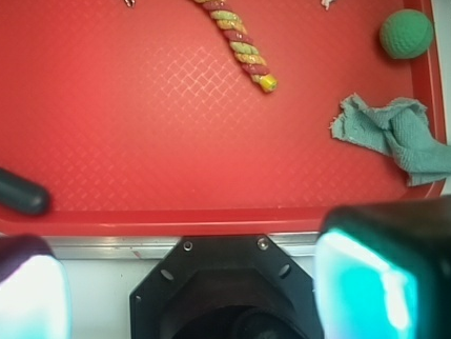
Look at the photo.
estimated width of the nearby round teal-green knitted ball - 4 centimeters
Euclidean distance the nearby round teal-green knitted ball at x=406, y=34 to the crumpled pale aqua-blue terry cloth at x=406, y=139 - 9 centimeters
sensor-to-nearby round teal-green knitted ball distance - 27 centimeters
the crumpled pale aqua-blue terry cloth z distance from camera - 28 centimeters
